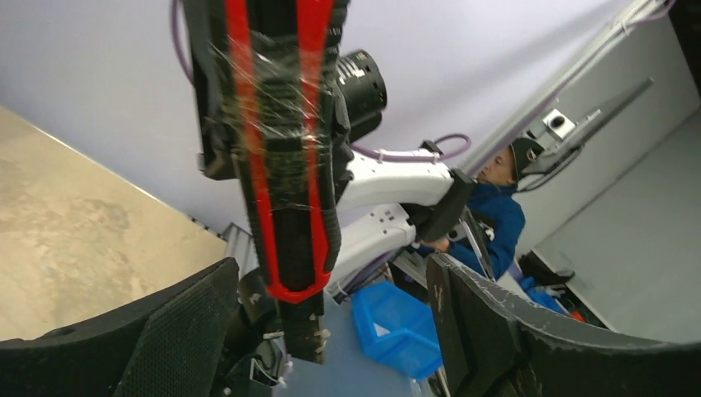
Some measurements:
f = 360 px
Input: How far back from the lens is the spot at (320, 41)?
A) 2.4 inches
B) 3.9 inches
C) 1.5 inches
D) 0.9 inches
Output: B
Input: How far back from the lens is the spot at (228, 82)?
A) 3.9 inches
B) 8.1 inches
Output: A
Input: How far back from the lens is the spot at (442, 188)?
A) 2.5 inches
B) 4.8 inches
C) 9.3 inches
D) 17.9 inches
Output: D
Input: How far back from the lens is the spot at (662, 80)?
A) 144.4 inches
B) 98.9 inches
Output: B
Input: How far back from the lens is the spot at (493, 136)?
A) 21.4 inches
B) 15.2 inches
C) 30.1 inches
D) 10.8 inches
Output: C
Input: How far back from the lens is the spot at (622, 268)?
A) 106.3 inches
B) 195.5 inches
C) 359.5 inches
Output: A
